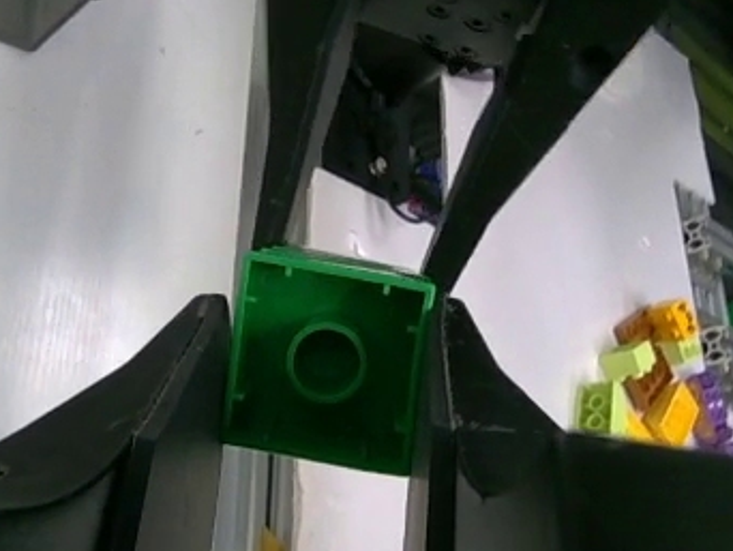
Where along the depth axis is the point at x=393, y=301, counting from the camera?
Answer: 5.5 in
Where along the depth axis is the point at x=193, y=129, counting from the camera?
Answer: 18.0 in
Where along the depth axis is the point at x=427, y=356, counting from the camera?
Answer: 4.6 in
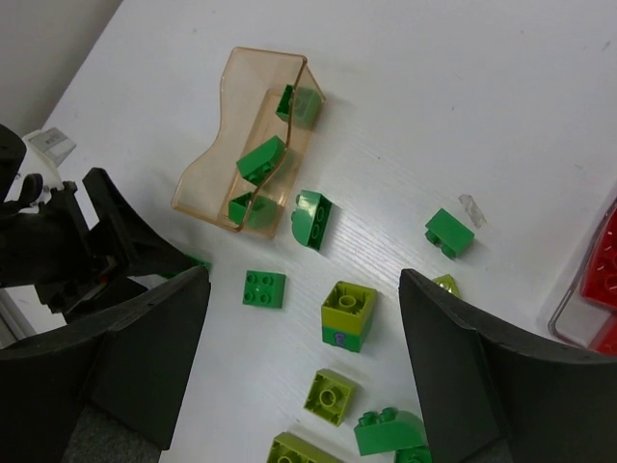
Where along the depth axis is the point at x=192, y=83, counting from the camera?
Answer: 17.5 in
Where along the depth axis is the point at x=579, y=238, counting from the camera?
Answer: 10.9 in
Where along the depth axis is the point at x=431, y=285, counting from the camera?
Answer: 4.8 in
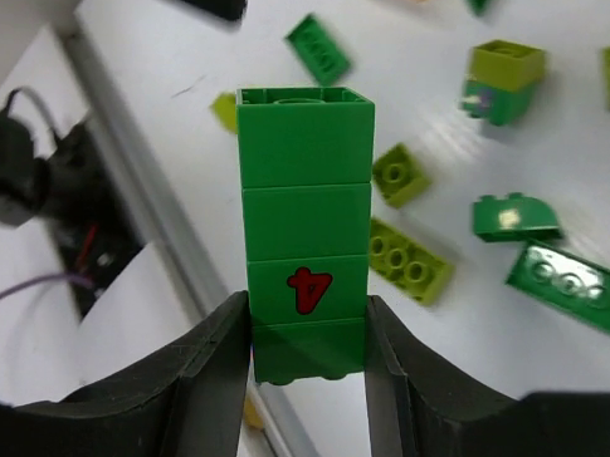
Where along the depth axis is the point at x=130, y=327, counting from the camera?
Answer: 18.4 in
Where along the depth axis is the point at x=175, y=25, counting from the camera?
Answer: 20.8 in
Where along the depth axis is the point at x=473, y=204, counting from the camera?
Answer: 11.3 in
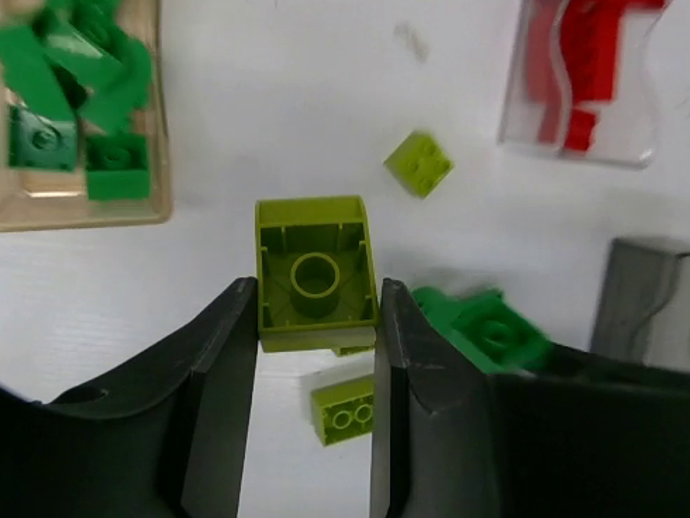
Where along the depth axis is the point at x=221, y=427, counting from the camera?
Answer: 3.7 in
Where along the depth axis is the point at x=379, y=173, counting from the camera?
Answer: 14.5 in
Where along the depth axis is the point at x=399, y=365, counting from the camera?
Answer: 3.5 in
